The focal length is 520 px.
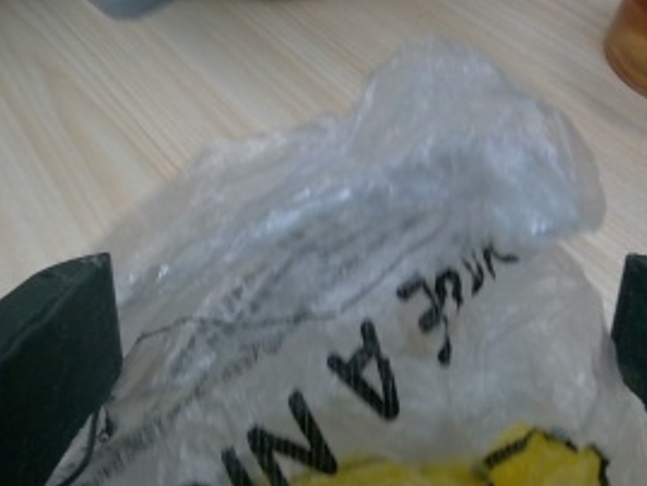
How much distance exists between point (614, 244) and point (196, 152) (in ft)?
0.41

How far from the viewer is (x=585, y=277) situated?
13.8 cm

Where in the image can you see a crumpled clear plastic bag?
[347, 309]

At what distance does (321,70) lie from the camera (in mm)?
179

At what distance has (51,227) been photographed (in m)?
0.15

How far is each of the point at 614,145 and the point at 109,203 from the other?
15.5cm

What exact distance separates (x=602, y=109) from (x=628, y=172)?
0.080ft

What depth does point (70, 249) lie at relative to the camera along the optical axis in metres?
0.15

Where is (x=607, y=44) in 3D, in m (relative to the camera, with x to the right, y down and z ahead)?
(0.094, -0.066, 0.173)

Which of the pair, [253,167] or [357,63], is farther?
[357,63]

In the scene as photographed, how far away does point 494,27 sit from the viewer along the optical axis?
18.4 cm

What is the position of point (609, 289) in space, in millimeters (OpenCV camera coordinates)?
(75, 12, 138)

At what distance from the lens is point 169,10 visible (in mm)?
198

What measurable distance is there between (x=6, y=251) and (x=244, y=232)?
0.250 feet

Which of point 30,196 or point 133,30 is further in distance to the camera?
point 133,30

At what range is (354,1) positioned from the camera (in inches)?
7.65

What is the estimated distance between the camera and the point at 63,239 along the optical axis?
15.3 cm
